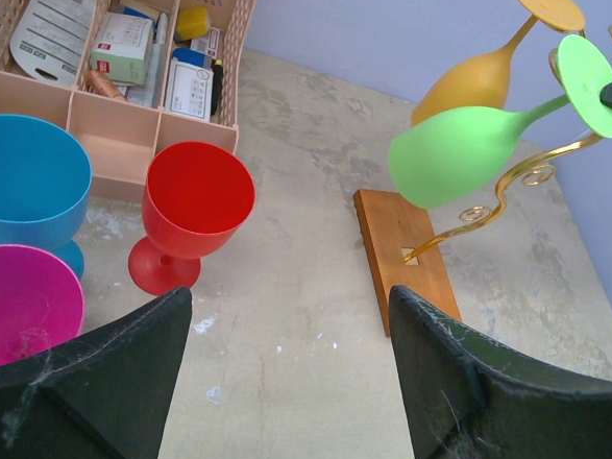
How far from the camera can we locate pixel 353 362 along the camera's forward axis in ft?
1.587

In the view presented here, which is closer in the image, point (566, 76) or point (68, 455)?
point (68, 455)

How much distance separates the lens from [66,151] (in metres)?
0.290

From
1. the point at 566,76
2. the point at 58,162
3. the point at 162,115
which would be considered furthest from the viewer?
the point at 162,115

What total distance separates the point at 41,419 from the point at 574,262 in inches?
36.36

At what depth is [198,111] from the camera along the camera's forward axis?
50.1cm

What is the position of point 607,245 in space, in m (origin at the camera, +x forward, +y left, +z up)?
(0.824, -0.626, -0.034)

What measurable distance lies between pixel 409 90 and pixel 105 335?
0.771 meters

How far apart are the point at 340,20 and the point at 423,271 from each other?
407mm

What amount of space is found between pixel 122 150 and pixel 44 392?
0.430 metres

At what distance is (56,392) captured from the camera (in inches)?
2.70

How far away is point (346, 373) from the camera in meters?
0.473

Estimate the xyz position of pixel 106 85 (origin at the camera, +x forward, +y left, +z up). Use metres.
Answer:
(0.448, 0.221, 0.160)

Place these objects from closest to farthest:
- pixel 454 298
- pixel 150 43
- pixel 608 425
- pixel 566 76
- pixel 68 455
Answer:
pixel 608 425
pixel 68 455
pixel 566 76
pixel 150 43
pixel 454 298

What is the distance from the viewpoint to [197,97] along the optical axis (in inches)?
20.02

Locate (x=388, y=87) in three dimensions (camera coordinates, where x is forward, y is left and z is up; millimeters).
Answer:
(755, -154, 267)

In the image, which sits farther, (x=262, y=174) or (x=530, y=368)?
(x=262, y=174)

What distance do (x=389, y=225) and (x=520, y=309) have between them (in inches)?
11.00

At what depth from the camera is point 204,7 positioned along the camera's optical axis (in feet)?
1.900

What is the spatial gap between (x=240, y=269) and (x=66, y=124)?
229 millimetres

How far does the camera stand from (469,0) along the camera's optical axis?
0.612 metres

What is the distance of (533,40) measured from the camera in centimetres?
68.0

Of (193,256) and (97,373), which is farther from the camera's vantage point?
(193,256)
